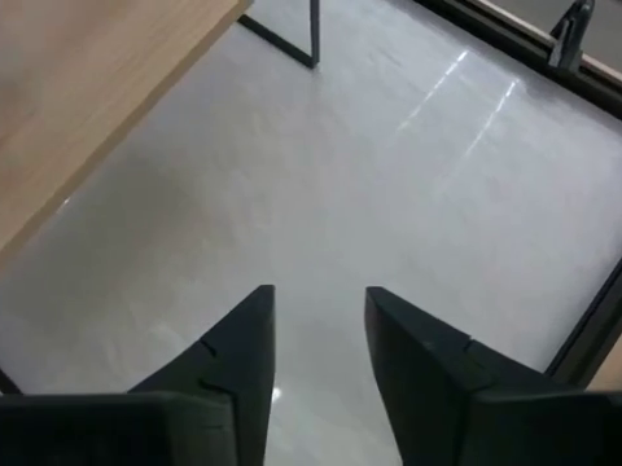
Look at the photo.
Along the viewing direction, how far away is point (620, 312)? (Unit: cm)

Point (620, 312) lies at roughly 33.6 cm from the camera.

Along the viewing direction, how far away is point (18, 376)? (Unit: cm)

Point (18, 376) lies at roughly 34.6 cm from the camera.

Along the viewing direction, how far away is point (357, 111)? (Unit: cm)

Point (357, 111) lies at roughly 39.8 cm from the camera.

Along the viewing direction, how far away is point (65, 347)? (Unit: cm)

Point (65, 347) lies at roughly 35.1 cm from the camera.

